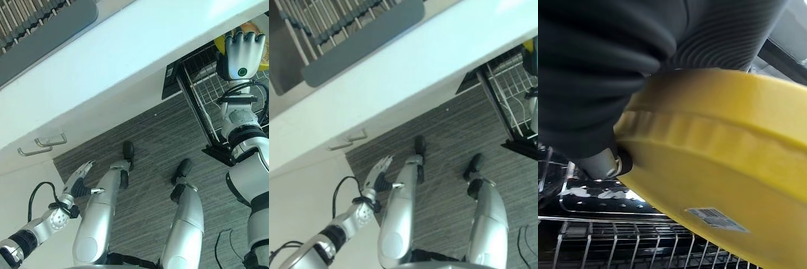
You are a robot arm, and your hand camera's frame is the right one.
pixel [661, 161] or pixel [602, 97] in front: pixel [602, 97]
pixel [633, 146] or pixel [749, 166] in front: pixel [749, 166]
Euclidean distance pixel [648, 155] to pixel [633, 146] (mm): 10
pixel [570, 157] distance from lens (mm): 85
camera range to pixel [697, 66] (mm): 92
